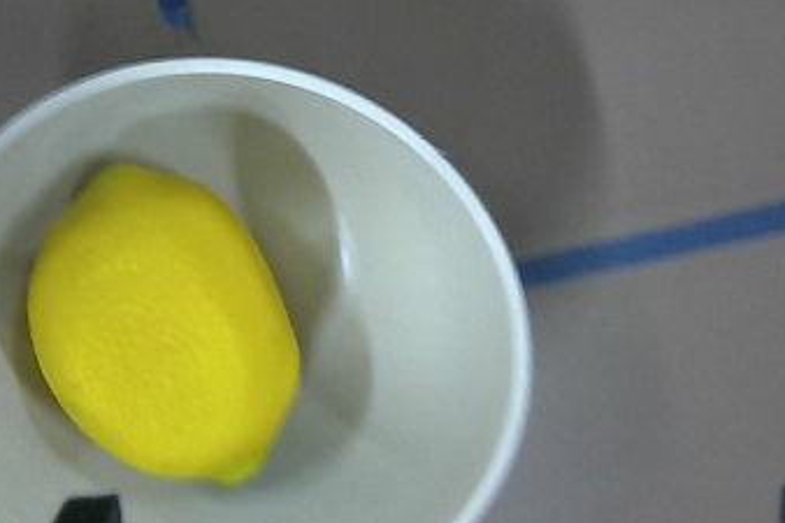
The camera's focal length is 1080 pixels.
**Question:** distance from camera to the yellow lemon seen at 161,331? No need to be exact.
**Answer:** Around 0.27 metres.

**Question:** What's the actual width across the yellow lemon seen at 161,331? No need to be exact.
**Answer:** Around 0.08 metres.

